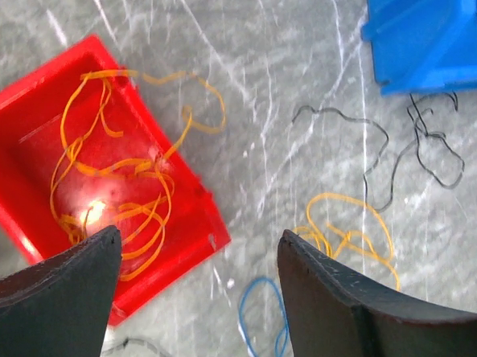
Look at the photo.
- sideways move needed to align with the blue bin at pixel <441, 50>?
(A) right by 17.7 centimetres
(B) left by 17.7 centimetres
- (A)
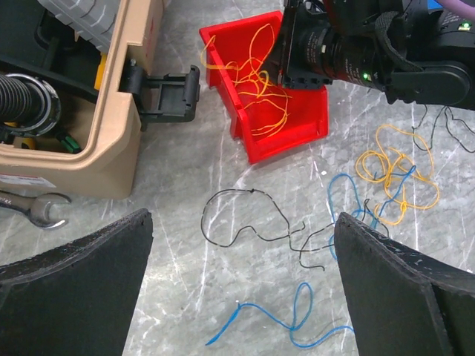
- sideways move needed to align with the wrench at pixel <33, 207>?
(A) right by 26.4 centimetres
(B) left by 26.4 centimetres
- (B)
